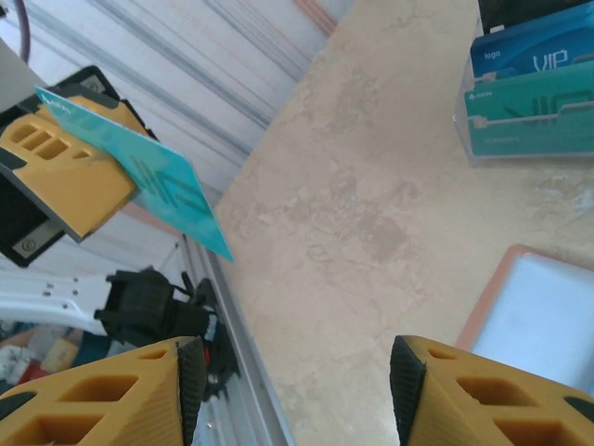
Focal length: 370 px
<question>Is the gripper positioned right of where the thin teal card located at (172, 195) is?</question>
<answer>yes</answer>
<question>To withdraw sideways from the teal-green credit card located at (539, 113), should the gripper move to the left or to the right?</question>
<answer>left</answer>
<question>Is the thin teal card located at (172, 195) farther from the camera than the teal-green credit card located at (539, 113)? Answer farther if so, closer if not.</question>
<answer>closer</answer>
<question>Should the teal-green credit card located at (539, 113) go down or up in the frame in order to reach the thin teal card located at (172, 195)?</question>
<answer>down</answer>
